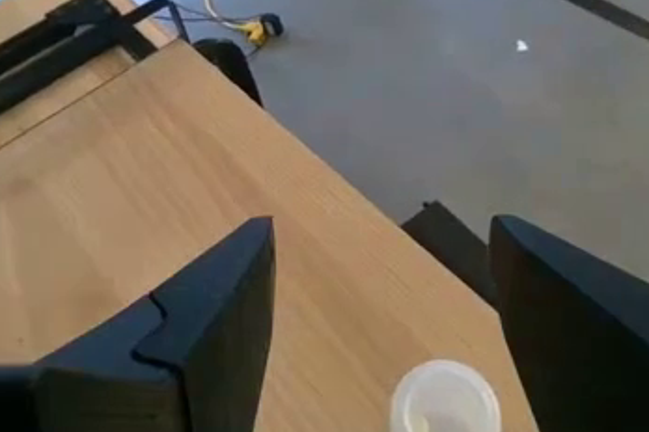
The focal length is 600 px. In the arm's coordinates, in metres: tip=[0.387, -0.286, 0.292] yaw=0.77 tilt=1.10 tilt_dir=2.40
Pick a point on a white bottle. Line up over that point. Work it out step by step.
White bottle: pixel (448, 412)
Spot straight below the gripper: (410, 403)
Gap right in the picture ≈ 0.011 m
Gap up in the picture ≈ -0.001 m
Picture right, in the arm's axes = (cos(yaw), sin(yaw)) = (cos(0.77), sin(0.77)) = (0.718, 0.696)
Picture up, in the arm's axes = (-sin(yaw), cos(yaw)) = (-0.696, 0.718)
Move = gap right · picture right + gap up · picture up = 0.011 · (0.718, 0.696) + (-0.001) · (-0.696, 0.718) = (0.009, 0.007) m
Goal = tip + move = (0.387, -0.286) + (0.009, 0.007) = (0.396, -0.279) m
Length of the move = √(0.009² + 0.007²) = 0.011 m
Lined up before moving (within 0.02 m)? 0.011 < 0.02, so yes
